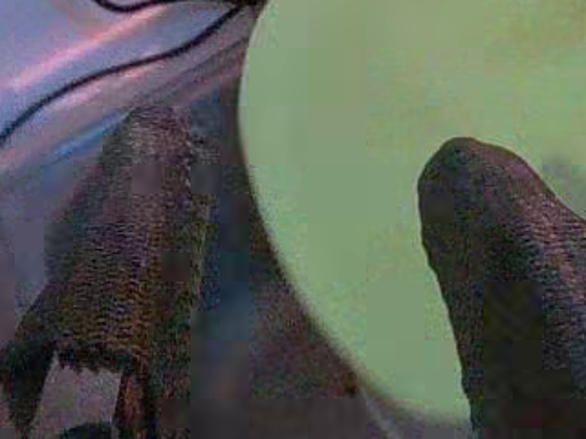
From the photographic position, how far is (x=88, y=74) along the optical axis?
1.702ft

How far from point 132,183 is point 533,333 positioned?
43 millimetres

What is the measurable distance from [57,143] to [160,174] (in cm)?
41.7

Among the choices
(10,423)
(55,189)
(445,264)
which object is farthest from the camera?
(55,189)

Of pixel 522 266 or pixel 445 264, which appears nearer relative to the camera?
pixel 522 266

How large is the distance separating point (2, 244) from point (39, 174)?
0.065m

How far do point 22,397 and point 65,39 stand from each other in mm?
493

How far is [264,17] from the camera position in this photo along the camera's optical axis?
1.226 ft

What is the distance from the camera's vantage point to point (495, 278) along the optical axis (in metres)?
0.080

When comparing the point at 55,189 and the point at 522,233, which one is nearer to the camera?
the point at 522,233

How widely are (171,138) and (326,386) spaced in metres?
0.394

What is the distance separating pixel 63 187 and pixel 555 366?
15.40 inches

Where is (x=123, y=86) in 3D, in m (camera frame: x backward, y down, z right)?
(-0.515, -0.094, -0.121)

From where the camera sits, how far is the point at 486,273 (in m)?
0.083

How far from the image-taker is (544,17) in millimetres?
245

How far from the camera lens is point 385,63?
301mm

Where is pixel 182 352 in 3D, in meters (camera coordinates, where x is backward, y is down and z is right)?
(-0.072, 0.013, -0.011)

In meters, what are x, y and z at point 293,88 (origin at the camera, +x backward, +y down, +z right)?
(-0.340, -0.060, 0.000)

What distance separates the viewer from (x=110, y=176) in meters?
0.080

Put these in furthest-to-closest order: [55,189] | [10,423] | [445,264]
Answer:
1. [55,189]
2. [445,264]
3. [10,423]

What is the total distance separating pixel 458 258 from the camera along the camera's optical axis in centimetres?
9.2

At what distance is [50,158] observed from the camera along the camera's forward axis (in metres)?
0.459
